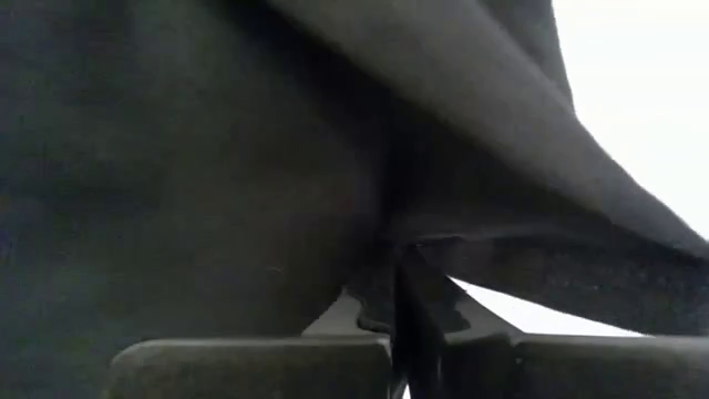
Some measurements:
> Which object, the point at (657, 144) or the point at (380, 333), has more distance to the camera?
The point at (657, 144)
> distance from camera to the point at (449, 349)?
Approximately 2.2 in
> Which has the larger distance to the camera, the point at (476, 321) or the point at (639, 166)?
The point at (639, 166)
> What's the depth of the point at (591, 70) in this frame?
Approximately 6.1 in
